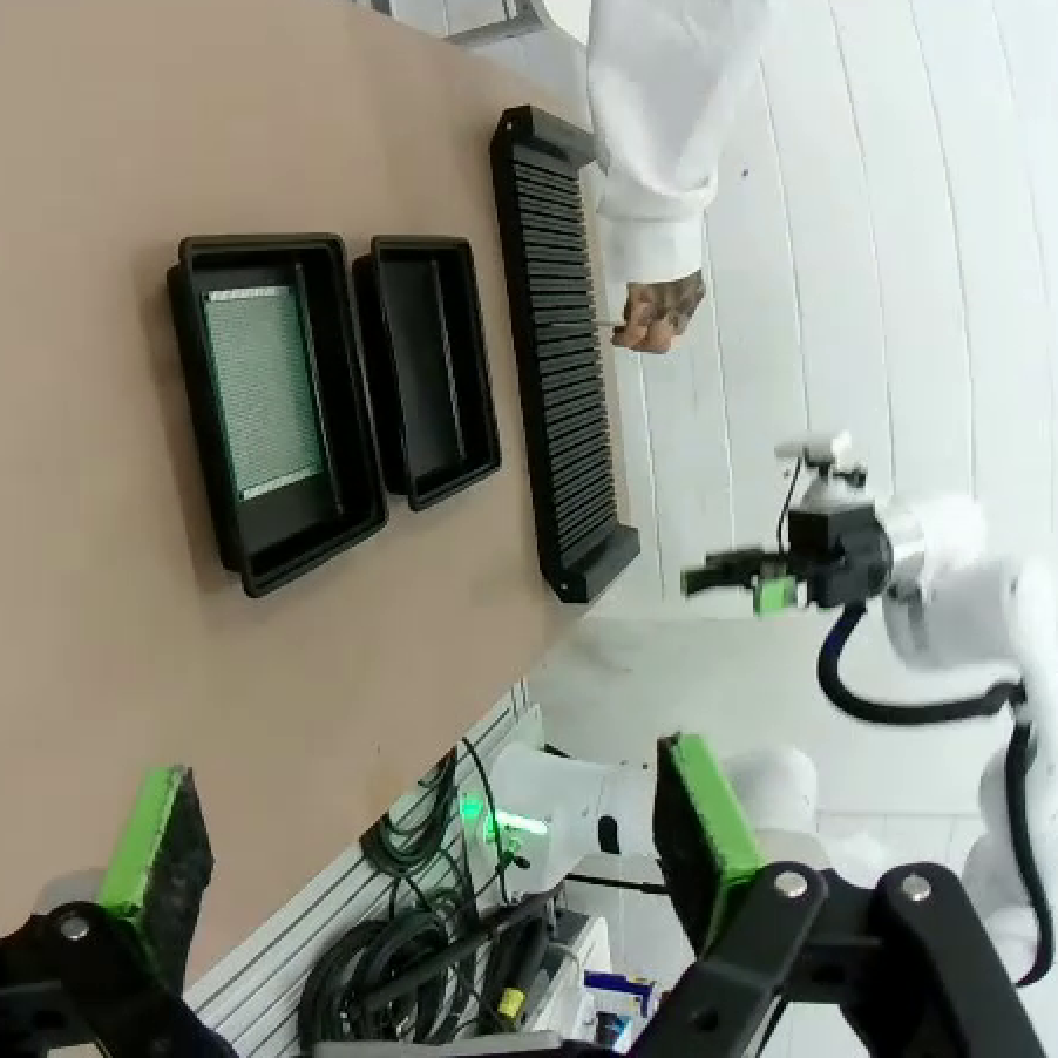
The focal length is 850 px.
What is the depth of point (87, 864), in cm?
36.0
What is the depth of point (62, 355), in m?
0.362
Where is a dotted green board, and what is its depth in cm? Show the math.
Location: (254, 324)
Edges: (248, 289), (282, 486)
Size in pixels = √((282 - 248)² + (486 - 289)²) = 200 px
Actual size ≈ 11.8 cm
Depth = focal length · actual size / size in pixels = 850 · 11.8 / 200 = 50.1 cm
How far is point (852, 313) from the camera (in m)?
1.708
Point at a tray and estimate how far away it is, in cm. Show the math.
Location: (416, 282)
Edges: (409, 238), (445, 496)
Size in pixels = √((445 - 409)² + (496 - 238)²) = 260 px
Actual size ≈ 18.8 cm
Depth = focal length · actual size / size in pixels = 850 · 18.8 / 260 = 61.5 cm
